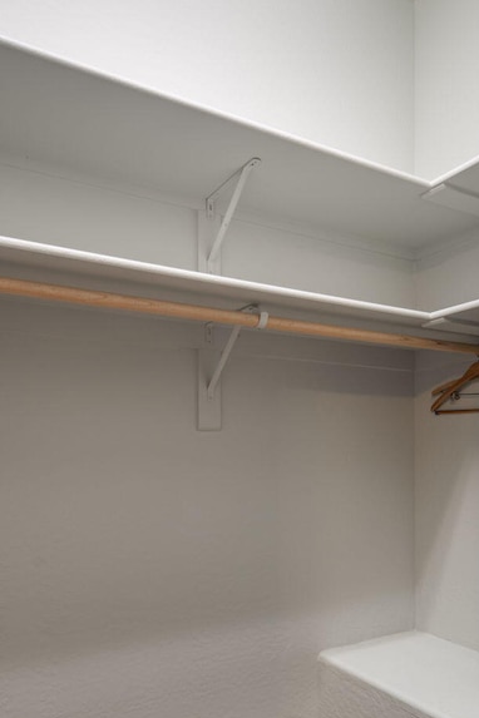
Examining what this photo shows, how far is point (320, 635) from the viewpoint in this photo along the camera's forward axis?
5.83 ft

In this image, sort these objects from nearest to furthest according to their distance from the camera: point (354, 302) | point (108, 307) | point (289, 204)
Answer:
point (108, 307) → point (354, 302) → point (289, 204)

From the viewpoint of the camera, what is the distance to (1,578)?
127 centimetres

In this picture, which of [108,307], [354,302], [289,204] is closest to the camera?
[108,307]

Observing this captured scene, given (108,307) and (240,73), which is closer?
(108,307)

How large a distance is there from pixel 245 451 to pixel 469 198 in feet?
3.38

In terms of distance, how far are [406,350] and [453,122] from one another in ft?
2.69

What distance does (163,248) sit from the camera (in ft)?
5.44

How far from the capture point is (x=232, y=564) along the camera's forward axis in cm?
163

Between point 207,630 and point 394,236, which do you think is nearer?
point 207,630

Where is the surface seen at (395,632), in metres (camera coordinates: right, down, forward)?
(0.61, 1.06, 1.96)

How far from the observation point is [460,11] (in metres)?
2.19

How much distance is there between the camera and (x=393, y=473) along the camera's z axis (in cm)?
205

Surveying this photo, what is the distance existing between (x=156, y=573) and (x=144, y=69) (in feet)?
4.86

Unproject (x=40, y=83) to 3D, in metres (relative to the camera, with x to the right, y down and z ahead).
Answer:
(-0.43, -0.57, 1.23)

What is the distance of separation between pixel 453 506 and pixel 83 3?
1.97 metres

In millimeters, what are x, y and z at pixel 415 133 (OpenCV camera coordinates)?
(676, -848, 2325)

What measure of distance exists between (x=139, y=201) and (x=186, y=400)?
594mm

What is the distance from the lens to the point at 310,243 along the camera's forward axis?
1.96 meters

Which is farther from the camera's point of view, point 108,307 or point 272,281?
point 272,281

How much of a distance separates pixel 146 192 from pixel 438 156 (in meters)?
1.19

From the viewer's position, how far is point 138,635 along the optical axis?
143cm

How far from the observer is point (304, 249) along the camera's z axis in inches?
76.7
